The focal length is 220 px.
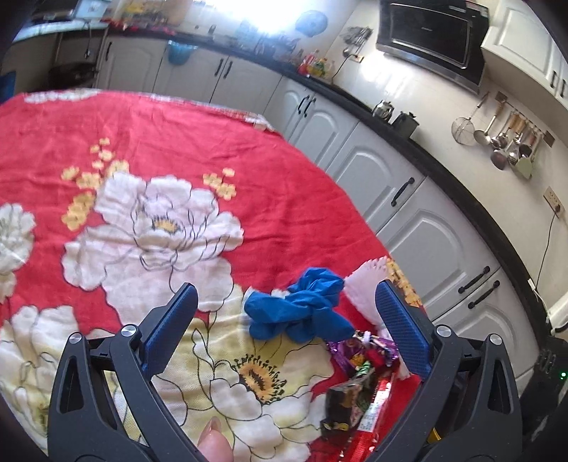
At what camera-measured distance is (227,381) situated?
114 millimetres

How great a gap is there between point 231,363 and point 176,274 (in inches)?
3.08

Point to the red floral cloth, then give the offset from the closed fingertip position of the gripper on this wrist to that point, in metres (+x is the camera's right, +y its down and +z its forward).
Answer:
(149, 132), offset (-0.202, -0.176, 0.131)

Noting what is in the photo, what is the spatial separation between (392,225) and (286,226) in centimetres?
60.2

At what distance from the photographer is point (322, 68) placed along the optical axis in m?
1.513

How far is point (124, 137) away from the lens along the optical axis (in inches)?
8.73

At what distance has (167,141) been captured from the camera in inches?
10.53

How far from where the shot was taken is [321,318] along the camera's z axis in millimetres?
158

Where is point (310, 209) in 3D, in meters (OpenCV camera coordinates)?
(0.039, -0.025, 0.317)

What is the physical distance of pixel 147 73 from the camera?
2.904 feet

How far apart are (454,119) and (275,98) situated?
119.9cm

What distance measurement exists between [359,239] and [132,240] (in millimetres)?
292

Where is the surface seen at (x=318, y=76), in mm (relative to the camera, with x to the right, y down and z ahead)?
(301, -1294, 1556)

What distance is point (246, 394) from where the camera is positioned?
11.2cm

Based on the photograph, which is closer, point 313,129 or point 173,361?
point 173,361

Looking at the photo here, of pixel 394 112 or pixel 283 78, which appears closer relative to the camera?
pixel 394 112

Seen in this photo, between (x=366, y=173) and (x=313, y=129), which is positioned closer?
(x=366, y=173)

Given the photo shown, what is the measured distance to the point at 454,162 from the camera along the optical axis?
0.916 metres

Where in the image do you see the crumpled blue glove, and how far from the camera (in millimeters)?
(301, 309), 158 millimeters
